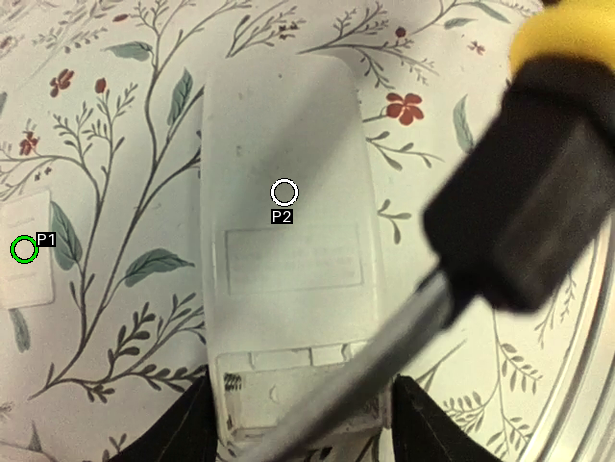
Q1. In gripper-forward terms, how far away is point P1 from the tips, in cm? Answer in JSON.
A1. {"result_cm": 2.7}

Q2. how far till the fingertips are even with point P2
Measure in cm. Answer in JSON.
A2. {"result_cm": 2.8}

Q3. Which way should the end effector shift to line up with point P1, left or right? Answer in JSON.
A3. {"result": "left"}

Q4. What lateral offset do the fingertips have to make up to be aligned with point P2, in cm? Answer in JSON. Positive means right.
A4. {"right_cm": -0.7}

